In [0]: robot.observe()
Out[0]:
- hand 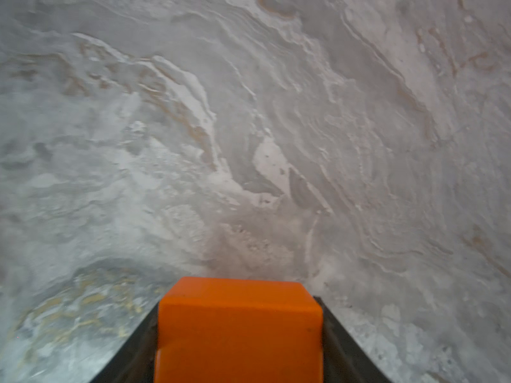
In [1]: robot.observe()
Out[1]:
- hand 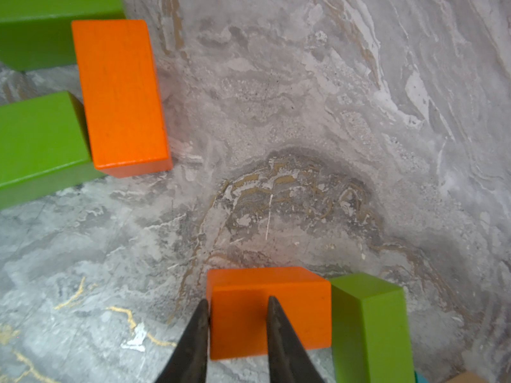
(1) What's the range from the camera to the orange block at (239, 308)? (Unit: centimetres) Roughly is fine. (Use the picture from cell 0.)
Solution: 7
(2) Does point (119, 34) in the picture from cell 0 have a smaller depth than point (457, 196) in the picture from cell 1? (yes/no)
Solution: Yes.
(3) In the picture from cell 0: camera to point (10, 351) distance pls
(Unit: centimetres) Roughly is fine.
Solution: 11
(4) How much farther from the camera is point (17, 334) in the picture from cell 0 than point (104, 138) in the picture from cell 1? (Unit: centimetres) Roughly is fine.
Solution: 3
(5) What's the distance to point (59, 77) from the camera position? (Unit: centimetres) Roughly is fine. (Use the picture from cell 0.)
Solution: 13
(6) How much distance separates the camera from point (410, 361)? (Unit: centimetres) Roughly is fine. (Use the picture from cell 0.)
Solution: 13
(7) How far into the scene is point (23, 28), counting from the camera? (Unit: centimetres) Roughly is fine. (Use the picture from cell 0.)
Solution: 13
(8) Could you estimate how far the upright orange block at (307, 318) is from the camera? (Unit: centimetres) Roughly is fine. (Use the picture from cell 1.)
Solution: 10
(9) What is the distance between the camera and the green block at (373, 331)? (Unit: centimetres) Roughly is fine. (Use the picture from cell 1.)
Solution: 12
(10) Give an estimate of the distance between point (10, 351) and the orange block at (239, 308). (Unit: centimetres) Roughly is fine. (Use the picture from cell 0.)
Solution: 15
